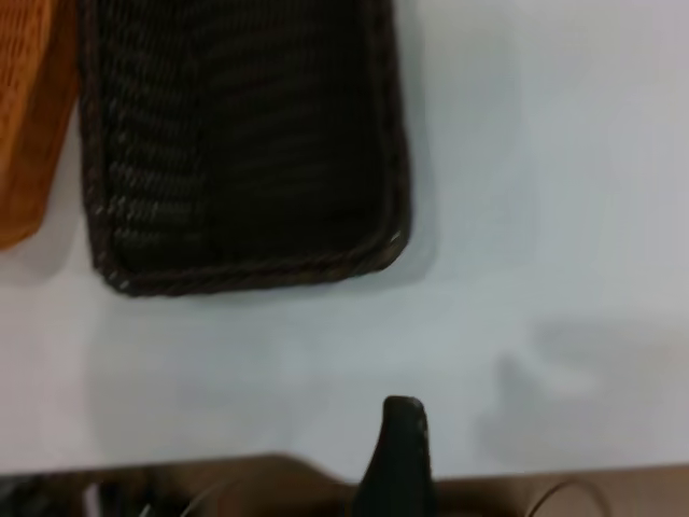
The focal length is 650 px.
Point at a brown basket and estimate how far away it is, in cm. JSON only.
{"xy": [27, 120], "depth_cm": 47.0}
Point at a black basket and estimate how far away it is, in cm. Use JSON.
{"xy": [238, 151], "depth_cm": 49.0}
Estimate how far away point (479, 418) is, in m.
0.43
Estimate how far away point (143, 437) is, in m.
0.49
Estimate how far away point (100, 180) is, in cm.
41.3
